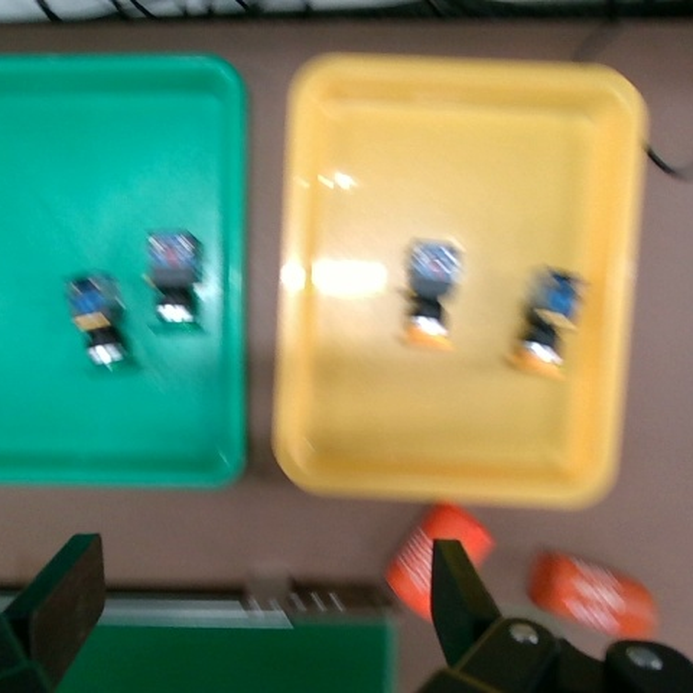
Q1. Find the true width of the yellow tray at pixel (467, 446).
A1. 27.1 centimetres

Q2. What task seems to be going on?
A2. Probably sorting or moving small parts between trays

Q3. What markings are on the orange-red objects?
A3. Blurry white markings, like printing

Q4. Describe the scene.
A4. A green tray and a yellow tray sit side by side on a brownish surface, each holding two small dark parts with blue and silvery areas. Below them are two orange-red objects with white markings and another green item at the bottom edge. Dark gripper parts show in the lower corners, and black cables run along the top.

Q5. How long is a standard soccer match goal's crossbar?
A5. The inside width between the posts is 7.32 metres, or 8 yards.

